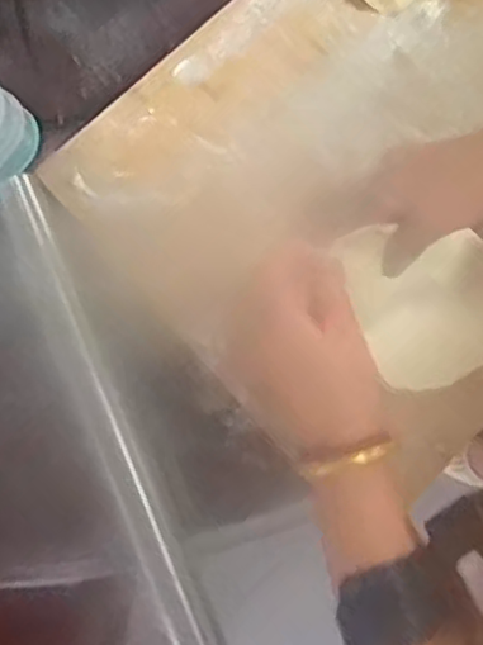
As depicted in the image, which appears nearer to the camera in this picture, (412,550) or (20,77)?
(412,550)

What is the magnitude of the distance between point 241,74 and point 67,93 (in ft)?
0.453

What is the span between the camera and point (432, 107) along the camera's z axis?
1.764 feet

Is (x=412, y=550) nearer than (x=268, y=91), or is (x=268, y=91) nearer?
(x=412, y=550)

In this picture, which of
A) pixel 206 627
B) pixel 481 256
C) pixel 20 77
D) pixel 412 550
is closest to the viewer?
pixel 412 550

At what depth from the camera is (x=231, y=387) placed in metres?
0.563

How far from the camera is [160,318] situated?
1.861ft

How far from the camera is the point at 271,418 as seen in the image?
1.837 feet

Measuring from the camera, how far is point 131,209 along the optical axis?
22.36 inches

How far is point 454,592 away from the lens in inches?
15.36

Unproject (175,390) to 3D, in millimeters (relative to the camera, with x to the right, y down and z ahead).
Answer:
(-43, 43, 566)

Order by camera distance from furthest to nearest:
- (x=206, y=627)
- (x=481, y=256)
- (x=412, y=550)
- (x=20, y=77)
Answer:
1. (x=20, y=77)
2. (x=206, y=627)
3. (x=481, y=256)
4. (x=412, y=550)

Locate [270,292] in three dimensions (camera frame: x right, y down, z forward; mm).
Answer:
(22, -23, 563)

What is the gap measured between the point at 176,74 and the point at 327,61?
11.5 cm

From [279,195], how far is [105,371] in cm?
17.0

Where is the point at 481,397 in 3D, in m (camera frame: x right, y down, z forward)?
(0.170, 0.052, 0.555)

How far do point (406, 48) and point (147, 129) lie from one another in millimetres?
202

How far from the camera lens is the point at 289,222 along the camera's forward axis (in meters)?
0.561

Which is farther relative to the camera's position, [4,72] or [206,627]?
[4,72]

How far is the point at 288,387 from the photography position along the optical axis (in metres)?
0.560

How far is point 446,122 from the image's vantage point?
0.537m

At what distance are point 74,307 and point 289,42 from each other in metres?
0.246

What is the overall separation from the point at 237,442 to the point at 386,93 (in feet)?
0.877
